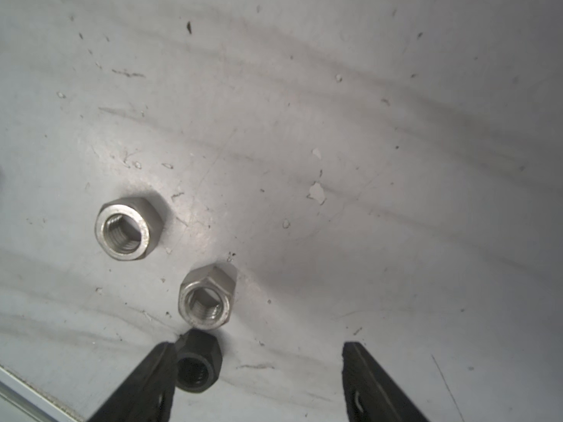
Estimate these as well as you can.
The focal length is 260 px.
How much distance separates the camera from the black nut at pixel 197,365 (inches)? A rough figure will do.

Roughly 5 inches.

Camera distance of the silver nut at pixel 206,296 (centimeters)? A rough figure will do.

Roughly 12 centimeters from the viewpoint.

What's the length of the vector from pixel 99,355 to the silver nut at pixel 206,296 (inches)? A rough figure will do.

Close to 3 inches.

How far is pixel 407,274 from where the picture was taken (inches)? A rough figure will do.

It's 5 inches away.

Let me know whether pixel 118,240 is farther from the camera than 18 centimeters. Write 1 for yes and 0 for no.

0

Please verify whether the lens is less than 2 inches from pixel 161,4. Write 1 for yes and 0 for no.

0

